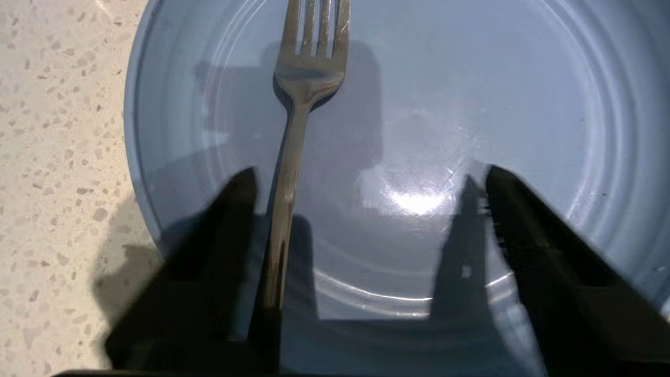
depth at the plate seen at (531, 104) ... 13.4cm
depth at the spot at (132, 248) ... 12.7cm
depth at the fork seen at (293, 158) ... 12.4cm
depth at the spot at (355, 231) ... 12.6cm
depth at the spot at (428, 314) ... 12.1cm
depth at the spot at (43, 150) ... 13.3cm
